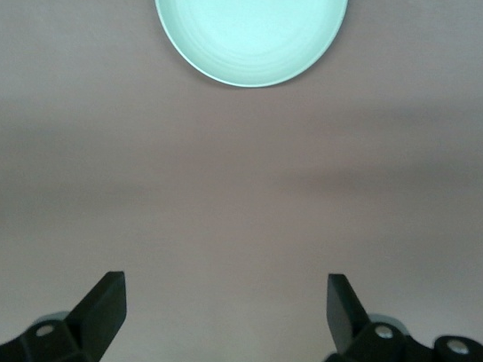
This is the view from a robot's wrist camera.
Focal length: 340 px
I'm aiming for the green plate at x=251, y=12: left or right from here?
Right
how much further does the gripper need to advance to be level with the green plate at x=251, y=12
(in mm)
Around 285 millimetres
